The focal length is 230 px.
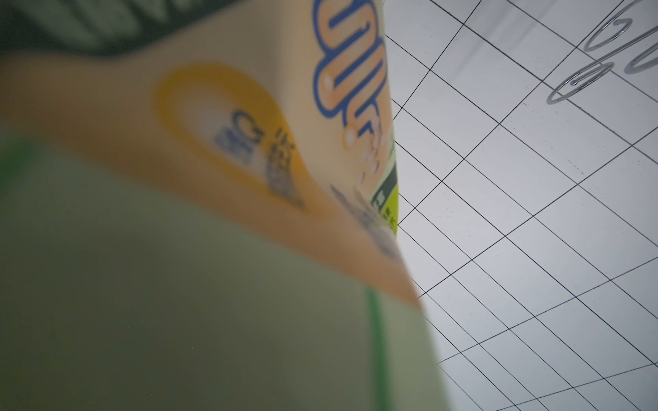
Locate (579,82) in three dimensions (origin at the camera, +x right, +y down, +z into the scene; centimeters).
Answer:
(40.4, -18.0, 35.9)

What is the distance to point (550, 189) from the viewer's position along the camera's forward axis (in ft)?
1.347

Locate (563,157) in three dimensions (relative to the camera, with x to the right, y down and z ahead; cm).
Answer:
(41.3, -7.7, 39.1)

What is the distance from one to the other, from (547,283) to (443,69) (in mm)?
442

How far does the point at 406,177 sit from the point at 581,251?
0.330m

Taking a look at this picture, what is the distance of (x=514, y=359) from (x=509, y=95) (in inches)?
21.23

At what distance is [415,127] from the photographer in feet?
1.571

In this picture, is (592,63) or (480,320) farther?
(480,320)

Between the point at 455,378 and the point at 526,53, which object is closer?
the point at 526,53

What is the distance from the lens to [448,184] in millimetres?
481

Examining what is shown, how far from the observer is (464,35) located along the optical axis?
40.1cm

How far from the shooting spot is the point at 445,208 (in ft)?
1.631

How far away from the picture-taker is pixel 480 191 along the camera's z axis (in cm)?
45.8

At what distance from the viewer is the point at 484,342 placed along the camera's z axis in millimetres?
549

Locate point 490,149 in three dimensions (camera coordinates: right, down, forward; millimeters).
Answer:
(319, -98, 431)

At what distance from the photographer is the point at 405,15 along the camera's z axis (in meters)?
0.428

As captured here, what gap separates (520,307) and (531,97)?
393 millimetres

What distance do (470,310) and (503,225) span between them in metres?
0.208

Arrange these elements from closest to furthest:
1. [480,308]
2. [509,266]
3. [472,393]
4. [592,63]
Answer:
[592,63] < [509,266] < [480,308] < [472,393]

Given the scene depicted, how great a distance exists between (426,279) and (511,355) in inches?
9.36

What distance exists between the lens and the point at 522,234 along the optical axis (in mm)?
449

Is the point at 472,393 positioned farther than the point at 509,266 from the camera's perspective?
Yes

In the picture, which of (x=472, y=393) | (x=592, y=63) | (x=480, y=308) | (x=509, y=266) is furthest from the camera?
(x=472, y=393)
